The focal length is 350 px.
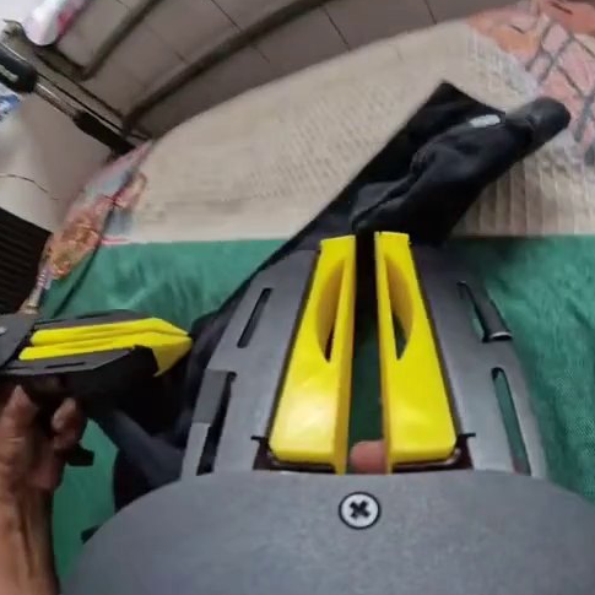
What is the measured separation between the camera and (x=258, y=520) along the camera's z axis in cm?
5.1

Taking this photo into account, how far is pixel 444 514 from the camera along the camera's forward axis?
45mm

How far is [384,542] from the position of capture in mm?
45

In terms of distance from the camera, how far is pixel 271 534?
49 millimetres

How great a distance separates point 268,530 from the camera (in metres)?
0.05

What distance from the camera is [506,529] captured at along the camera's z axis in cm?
4.1
